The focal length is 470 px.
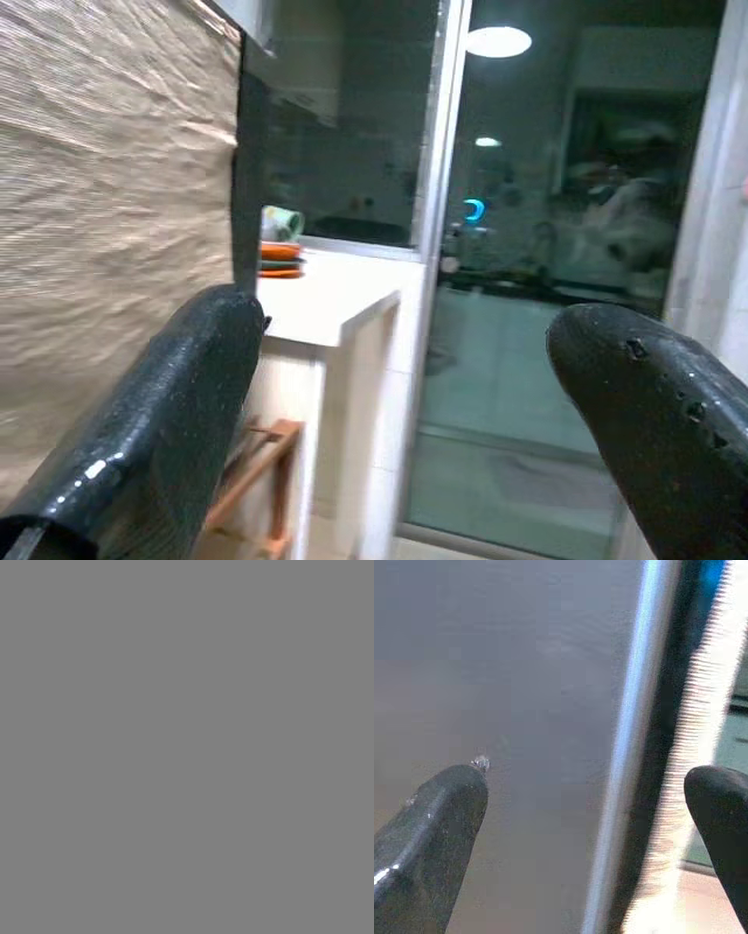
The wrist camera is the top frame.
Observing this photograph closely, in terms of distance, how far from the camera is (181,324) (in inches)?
2.90

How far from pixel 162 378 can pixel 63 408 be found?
1.031ft

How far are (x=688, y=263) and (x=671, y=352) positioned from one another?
1.081 m

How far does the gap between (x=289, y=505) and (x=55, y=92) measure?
640mm

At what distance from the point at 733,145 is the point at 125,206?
1064mm

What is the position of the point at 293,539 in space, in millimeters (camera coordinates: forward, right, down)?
(735, -123, 414)

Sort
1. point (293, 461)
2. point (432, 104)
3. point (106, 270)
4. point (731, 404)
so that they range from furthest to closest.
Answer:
point (432, 104), point (293, 461), point (106, 270), point (731, 404)

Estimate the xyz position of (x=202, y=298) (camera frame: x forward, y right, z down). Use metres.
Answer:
(0.081, -0.029, 0.004)

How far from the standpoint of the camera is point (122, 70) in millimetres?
324

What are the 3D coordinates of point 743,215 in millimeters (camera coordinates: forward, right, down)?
(880, 696, -111)

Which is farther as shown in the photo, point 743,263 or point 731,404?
point 743,263

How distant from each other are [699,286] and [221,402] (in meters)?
1.107

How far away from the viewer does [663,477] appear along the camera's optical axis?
0.070 meters

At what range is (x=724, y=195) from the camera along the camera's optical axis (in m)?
0.914

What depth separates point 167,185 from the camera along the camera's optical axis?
1.243 feet

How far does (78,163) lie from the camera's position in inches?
11.90

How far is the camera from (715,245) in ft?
3.026

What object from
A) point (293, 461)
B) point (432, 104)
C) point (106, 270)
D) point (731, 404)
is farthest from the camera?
point (432, 104)

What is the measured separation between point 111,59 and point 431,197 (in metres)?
0.840

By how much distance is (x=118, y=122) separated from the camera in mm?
327

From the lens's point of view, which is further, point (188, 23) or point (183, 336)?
point (188, 23)

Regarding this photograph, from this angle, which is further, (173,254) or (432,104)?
(432,104)

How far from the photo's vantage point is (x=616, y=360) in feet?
0.257
